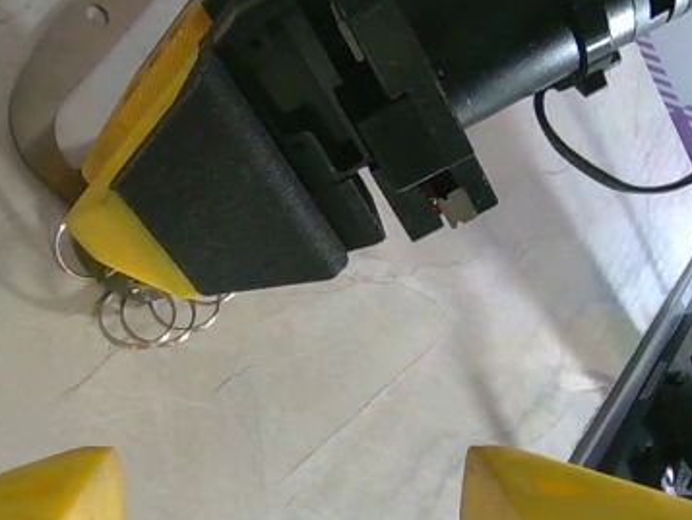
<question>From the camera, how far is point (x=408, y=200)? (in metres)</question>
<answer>0.166 m.</answer>
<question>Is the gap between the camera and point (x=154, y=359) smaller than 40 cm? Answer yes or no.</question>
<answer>Yes.</answer>
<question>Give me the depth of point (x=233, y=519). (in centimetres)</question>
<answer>23.9 cm or so.</answer>
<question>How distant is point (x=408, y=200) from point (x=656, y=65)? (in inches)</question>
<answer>About 24.1 in apart.</answer>
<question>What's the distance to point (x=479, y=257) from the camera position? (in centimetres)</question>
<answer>I'd estimate 37.6 cm.</answer>
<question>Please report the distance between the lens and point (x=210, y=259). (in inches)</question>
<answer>Around 7.0 in.</answer>
